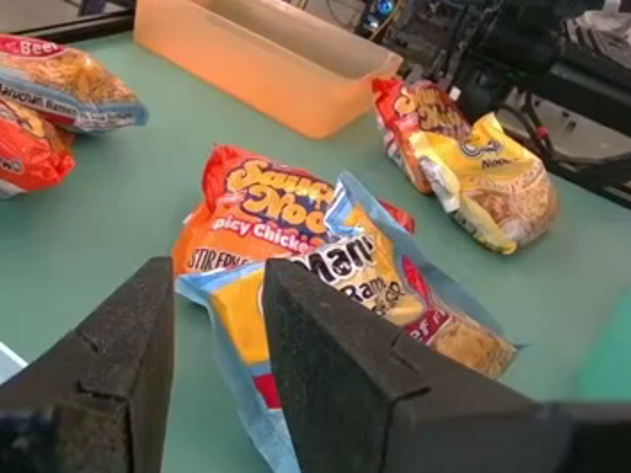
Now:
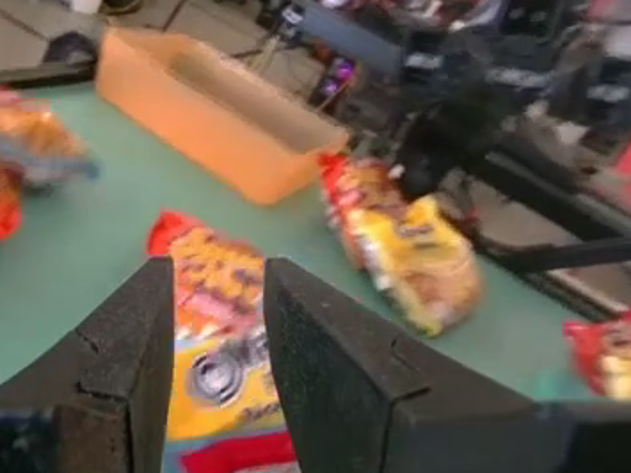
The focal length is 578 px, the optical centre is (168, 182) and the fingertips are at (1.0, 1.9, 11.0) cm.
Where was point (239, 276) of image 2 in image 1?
[302, 202]
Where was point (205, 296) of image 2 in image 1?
[268, 223]
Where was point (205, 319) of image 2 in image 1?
[270, 246]
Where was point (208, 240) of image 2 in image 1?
[266, 171]
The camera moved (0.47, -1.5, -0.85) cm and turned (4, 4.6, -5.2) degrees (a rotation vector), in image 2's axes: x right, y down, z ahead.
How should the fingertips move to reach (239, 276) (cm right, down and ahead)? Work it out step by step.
In image 1: (302, 202)
Lens distortion: small
Without the rotation = (302, 202) rotated by (-4, -4.6, 5.2) degrees = (250, 252)
Disparity in y = 252 - 276 = -24 px
Pixels from centre = 252 - 182 = 70 px
Depth = (focal length × move down - pixels from centre × move ahead) / disparity = (578 × (-1.5) - 70 × (-0.85)) / (-24) = (-867 - (-59.5)) / (-24) = -807.5 / (-24) = 33.6 cm
Right of the camera = (x - centre x) × depth / focal length = (239 - 168) × 33.6 / 578 = 4.1 cm
Down from the camera = (y - centre y) × depth / focal length = (276 - 182) × 33.6 / 578 = 5.5 cm
From the fingertips = (right, down, depth) - fingertips = (4.1, 5.5, 33.6) - (1.0, 1.9, 11.0) = (3.1, 3.6, 22.6) cm
Between the fingers? no
